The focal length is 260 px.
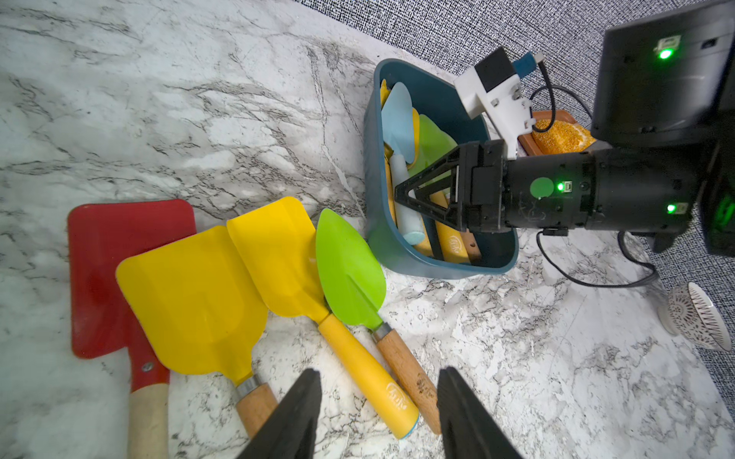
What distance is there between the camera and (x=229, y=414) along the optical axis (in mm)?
169

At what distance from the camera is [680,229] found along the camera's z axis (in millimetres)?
158

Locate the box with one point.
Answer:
(417, 264)

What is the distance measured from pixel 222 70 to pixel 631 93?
329mm

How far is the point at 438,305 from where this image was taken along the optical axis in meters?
0.27

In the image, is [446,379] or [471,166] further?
[471,166]

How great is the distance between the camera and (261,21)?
1.016 feet

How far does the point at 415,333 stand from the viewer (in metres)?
0.25

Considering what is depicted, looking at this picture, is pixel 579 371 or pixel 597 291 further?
pixel 597 291

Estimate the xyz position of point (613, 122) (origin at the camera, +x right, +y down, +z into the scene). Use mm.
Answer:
(141, -62, 152)

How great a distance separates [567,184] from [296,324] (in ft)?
0.72

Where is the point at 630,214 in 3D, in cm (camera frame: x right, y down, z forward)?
(16.3, -1.1, 16.4)

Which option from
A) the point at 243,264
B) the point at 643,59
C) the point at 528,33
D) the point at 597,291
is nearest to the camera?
the point at 643,59

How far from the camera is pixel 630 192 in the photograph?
0.16 meters

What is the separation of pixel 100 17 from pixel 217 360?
0.29m

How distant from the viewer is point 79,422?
140mm

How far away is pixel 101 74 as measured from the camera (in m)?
0.21

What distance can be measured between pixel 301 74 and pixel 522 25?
0.41 m
